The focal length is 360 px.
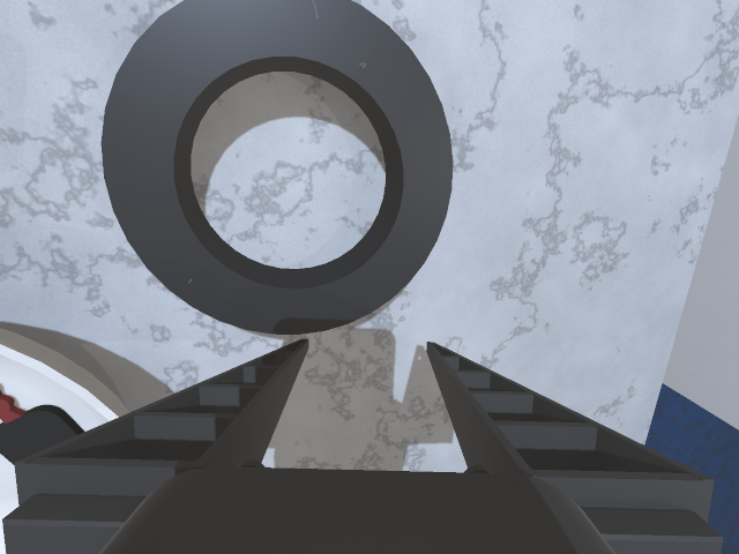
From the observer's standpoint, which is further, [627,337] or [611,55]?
[627,337]

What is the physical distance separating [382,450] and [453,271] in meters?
0.110

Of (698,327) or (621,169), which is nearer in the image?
(621,169)

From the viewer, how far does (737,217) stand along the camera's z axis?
423 millimetres

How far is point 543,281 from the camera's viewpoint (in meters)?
0.190

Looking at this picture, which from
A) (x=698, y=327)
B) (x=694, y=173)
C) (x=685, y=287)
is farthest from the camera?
(x=698, y=327)

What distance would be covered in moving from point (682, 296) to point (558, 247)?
0.337 ft

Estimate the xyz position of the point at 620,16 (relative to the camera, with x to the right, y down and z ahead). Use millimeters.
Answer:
(107, -111, 153)

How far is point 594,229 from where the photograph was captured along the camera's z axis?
0.186 meters

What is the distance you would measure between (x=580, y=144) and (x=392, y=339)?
0.129 metres

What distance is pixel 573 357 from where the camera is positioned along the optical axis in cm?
21.4

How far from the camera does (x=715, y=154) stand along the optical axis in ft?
0.618

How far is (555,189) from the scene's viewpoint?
0.569 feet

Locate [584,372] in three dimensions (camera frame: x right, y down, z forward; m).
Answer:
(0.132, 0.059, 0.221)

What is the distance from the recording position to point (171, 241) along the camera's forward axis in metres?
0.119

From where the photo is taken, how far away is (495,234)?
0.174 metres
